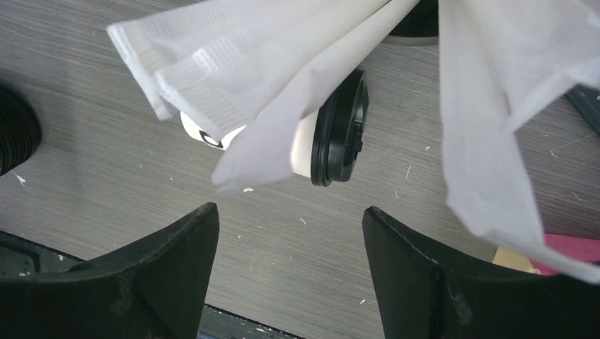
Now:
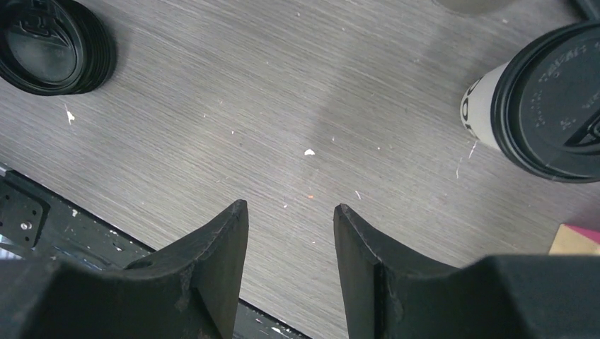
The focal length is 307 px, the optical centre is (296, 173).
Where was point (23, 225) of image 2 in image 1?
[22, 274]
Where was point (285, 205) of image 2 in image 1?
[239, 235]
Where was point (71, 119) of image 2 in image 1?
[23, 181]
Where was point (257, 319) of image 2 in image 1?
[241, 323]
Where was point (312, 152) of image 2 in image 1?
[250, 189]
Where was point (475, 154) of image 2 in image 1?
[411, 174]
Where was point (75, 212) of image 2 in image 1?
[61, 257]
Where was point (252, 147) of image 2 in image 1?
[194, 189]
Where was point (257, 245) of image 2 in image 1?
[224, 269]
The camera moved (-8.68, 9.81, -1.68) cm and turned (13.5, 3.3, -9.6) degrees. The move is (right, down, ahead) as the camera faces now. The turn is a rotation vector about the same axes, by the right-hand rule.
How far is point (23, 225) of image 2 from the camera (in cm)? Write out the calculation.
Match in image 1: (22, 274)
Lens distortion: small
Corrected for the turn = (22, 274) rotated by (-13.5, -3.3, 9.6) degrees = (-64, 312)
Parallax in x = -64 - 23 = -87 px
Pixels from centre = -64 - 296 = -360 px
Depth = (focal length * move right - pixels from centre * move ahead) / parallax = (307 * (-8.68) - (-360) * (-1.68)) / (-87) = (-2664.76 - 604.8) / (-87) = -3269.56 / (-87) = 37.6 cm
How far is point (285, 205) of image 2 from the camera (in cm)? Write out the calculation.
Match in image 1: (239, 235)
Lens distortion: small
Corrected for the turn = (239, 235) rotated by (-13.5, -3.3, 9.6) degrees = (198, 303)
Parallax in y = 303 - 205 = 98 px
Pixels from centre = 303 - 173 = 130 px
Depth = (focal length * move down - pixels from centre * move ahead) / parallax = (307 * 9.81 - 130 * (-1.68)) / 98 = (3011.67 - (-218.4)) / 98 = 3230.07 / 98 = 33.0 cm
